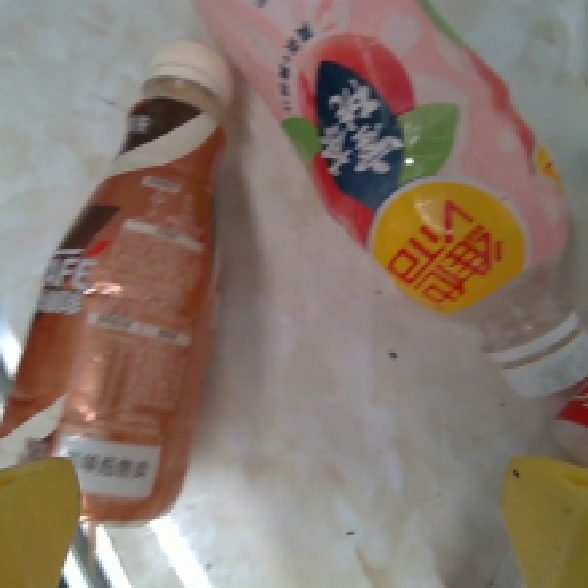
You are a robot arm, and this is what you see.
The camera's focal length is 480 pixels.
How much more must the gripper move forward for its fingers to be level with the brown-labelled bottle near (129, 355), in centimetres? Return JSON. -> {"answer_cm": 4.7}
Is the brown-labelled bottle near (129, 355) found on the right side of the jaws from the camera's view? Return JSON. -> {"answer": false}
